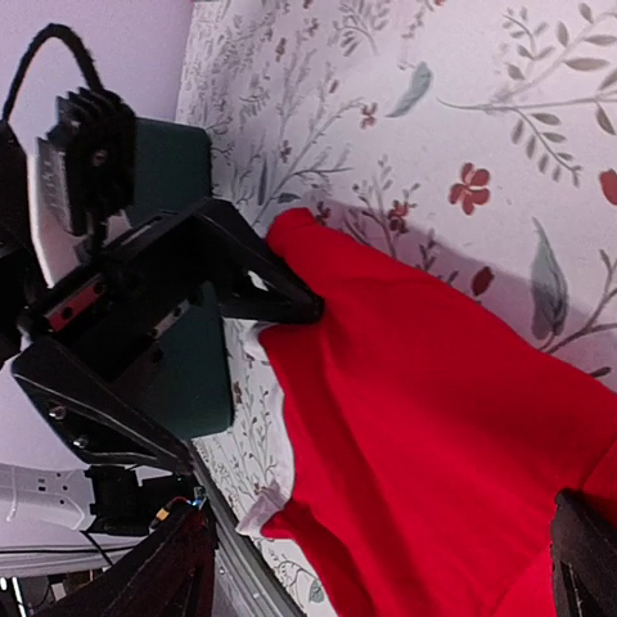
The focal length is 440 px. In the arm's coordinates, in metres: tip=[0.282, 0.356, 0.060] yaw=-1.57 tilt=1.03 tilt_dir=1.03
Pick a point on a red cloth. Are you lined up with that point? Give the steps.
Red cloth: pixel (440, 433)
Spot straight below the gripper: (493, 485)
Gap right in the image: about -0.020 m
Gap up in the image: about 0.012 m
Image right, in the arm's axes = (cos(yaw), sin(yaw)) = (cos(-1.57), sin(-1.57)) = (0.001, -1.000)
Image up, in the arm's axes = (-sin(yaw), cos(yaw)) = (1.000, 0.001)
Move = gap right * image right + gap up * image up = -0.020 * (0.001, -1.000) + 0.012 * (1.000, 0.001) = (0.012, 0.020) m
New position = tip + move = (0.282, 0.356) + (0.012, 0.020) = (0.294, 0.376) m
Length of the move = sqrt(0.012^2 + 0.020^2) = 0.023 m
Lined up (within 0.02 m)? 0.023 >= 0.02, so no
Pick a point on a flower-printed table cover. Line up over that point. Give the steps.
Flower-printed table cover: pixel (566, 157)
Spot straight below the gripper: (493, 485)
Gap right in the image: about 0.023 m
Gap up in the image: about 0.090 m
Image right, in the arm's axes = (cos(yaw), sin(yaw)) = (cos(-1.57), sin(-1.57)) = (0.001, -1.000)
Image up, in the arm's axes = (-sin(yaw), cos(yaw)) = (1.000, 0.001)
Move = gap right * image right + gap up * image up = 0.023 * (0.001, -1.000) + 0.090 * (1.000, 0.001) = (0.090, -0.023) m
New position = tip + move = (0.282, 0.356) + (0.090, -0.023) = (0.372, 0.333) m
Length of the move = sqrt(0.090^2 + (-0.023)^2) = 0.093 m
Lined up before moving (within 0.02 m)? 0.093 >= 0.02, so no
